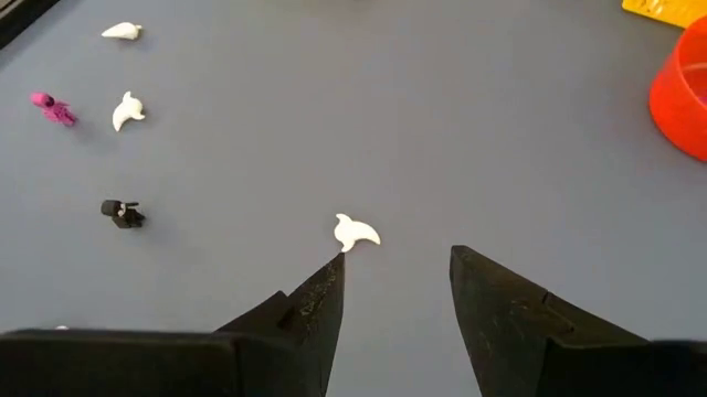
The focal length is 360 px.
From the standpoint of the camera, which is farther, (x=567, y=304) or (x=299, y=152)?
(x=299, y=152)

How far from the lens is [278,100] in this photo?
0.311 meters

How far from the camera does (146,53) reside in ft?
1.134

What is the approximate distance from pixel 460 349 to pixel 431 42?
0.848 feet

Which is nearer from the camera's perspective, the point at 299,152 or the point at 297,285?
the point at 297,285

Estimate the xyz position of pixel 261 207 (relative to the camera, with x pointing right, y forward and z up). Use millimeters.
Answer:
(-72, 272, -4)

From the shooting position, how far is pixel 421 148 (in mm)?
282

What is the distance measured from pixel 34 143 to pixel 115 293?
0.171 m

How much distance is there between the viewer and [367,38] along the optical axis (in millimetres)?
332

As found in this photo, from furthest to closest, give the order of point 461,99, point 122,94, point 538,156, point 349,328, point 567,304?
point 122,94 > point 461,99 > point 538,156 > point 349,328 > point 567,304

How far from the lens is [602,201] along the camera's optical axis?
255 millimetres

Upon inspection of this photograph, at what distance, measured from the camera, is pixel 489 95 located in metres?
0.297

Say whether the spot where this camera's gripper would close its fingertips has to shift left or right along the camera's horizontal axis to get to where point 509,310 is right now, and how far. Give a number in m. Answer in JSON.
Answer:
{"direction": "right", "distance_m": 0.020}

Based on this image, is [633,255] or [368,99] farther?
[368,99]

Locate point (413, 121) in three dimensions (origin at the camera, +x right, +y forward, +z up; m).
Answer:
(0.047, 0.292, 0.066)

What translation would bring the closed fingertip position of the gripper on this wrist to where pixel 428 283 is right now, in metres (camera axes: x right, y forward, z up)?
(0.038, 0.131, -0.036)

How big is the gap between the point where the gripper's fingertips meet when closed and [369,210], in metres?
0.156

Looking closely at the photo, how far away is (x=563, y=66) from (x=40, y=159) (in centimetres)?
45.6

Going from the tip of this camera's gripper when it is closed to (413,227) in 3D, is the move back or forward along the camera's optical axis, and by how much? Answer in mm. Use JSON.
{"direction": "forward", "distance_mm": 148}

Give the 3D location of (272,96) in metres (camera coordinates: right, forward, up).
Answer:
(-0.074, 0.313, 0.093)

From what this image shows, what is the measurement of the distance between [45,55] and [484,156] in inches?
17.00

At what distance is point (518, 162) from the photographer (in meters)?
0.271

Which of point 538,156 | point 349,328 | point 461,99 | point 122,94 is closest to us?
point 349,328

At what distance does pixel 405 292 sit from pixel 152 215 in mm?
201

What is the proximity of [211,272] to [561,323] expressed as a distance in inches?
9.42

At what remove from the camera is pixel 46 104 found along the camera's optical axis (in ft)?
0.965

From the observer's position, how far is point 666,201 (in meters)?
0.251
